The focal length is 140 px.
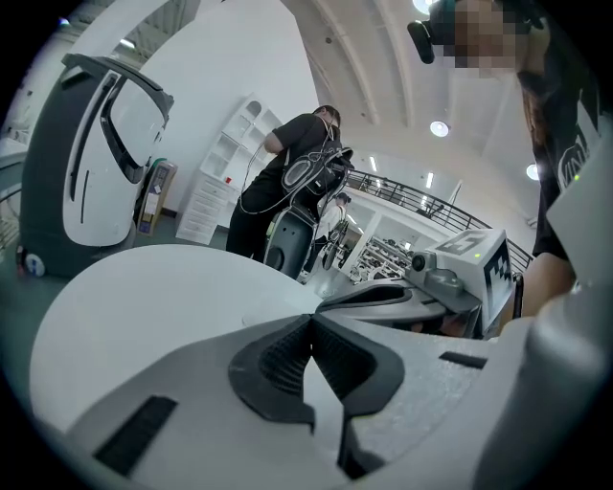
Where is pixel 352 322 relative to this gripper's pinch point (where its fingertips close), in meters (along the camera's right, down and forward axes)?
(0.021, -0.002, -0.024)

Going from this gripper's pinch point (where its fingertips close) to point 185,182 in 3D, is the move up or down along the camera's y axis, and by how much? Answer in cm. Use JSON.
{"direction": "up", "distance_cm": 84.5}

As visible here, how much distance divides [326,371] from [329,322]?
0.037m

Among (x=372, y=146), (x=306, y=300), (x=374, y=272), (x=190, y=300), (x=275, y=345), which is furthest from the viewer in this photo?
(x=372, y=146)

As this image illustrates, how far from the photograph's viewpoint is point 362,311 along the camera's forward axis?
0.348 feet

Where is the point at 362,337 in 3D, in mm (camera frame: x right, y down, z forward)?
(28, 49, 65)

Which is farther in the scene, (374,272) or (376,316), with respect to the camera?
(374,272)

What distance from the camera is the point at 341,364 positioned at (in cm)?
6.8

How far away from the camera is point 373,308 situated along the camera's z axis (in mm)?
107

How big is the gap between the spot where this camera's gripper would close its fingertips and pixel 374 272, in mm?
4821

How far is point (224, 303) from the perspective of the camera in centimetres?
20.8

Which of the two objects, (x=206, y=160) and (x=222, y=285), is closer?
(x=222, y=285)

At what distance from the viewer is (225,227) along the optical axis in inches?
86.19

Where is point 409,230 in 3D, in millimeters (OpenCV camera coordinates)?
(3438, -458, 4341)

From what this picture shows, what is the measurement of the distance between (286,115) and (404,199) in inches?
185.09

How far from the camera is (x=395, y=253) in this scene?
14.185 ft

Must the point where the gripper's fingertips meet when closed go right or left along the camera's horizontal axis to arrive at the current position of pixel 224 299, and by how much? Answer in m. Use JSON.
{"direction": "left", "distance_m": 0.150}

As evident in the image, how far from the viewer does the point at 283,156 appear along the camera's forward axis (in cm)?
70.0

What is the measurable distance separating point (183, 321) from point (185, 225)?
64.66 inches

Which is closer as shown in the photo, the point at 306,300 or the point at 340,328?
the point at 340,328

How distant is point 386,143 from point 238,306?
717.4cm

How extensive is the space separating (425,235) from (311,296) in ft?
16.472

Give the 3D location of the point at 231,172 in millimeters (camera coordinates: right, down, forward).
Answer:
(-1096, -1010, 1795)

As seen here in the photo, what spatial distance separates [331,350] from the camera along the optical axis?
7.6 cm

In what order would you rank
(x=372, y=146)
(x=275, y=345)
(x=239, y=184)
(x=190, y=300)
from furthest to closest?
(x=372, y=146)
(x=239, y=184)
(x=190, y=300)
(x=275, y=345)

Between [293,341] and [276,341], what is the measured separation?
0.017m

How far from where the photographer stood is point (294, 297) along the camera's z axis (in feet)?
1.158
